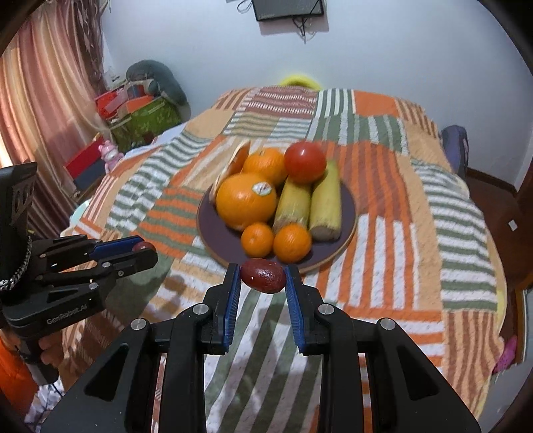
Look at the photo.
Should a planner that only sees the right half of the picture be able to grasp the striped patchwork cloth at [420, 260]?
=> yes
In the picture, is moving to the striped patchwork cloth at [420, 260] from the centre a move towards or away from the right edge?
=> towards
